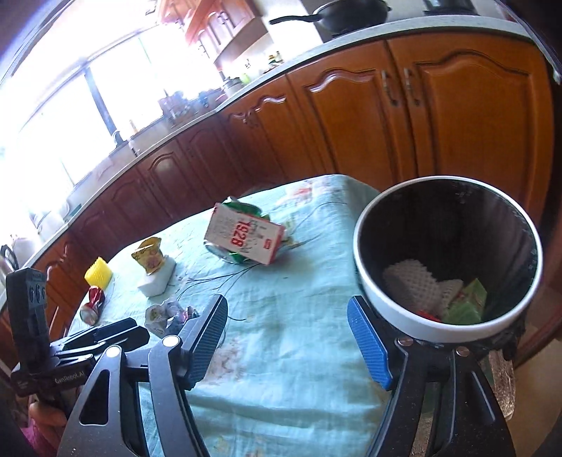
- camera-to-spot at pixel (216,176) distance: 5 feet
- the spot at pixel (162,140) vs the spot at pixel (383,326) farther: the spot at pixel (162,140)
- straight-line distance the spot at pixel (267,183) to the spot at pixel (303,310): 5 feet
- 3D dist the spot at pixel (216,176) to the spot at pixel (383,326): 5 feet
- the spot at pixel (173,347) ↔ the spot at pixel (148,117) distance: 7 feet
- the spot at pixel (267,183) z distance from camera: 5 feet
